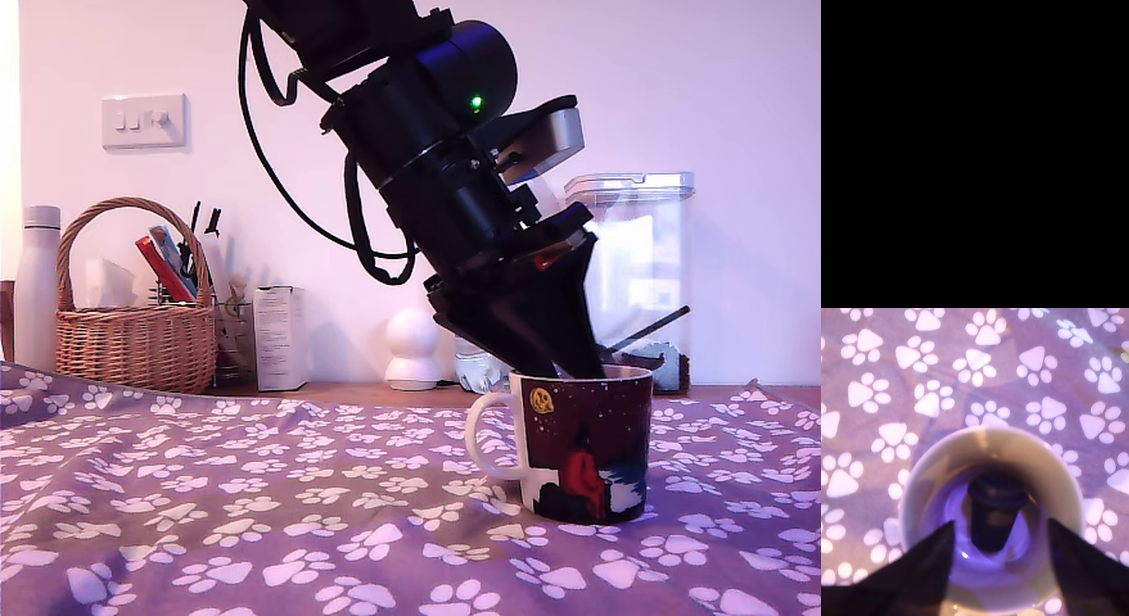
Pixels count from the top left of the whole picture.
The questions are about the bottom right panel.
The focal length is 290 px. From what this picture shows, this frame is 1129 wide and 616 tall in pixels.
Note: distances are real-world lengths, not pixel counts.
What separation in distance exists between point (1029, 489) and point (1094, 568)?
0.097 meters

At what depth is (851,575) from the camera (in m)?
0.190

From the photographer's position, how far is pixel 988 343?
0.799ft

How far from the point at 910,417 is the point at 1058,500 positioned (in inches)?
5.07

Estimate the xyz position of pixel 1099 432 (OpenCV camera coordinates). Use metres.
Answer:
(0.097, -0.023, 0.225)

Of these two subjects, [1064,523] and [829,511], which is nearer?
[1064,523]

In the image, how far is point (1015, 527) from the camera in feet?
0.646

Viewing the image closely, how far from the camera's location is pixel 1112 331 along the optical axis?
0.251 meters

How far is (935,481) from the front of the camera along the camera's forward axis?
16.4 cm

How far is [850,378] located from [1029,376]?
0.140 meters

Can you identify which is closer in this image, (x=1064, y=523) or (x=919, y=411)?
(x=1064, y=523)

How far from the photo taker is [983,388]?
9.14 inches

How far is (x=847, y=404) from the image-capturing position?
0.224 meters

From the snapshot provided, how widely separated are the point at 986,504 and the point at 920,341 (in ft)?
0.503

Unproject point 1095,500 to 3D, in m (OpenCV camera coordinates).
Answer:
(0.087, 0.028, 0.210)

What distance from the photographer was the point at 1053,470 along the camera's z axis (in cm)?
14.7

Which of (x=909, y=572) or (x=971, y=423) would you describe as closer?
(x=909, y=572)
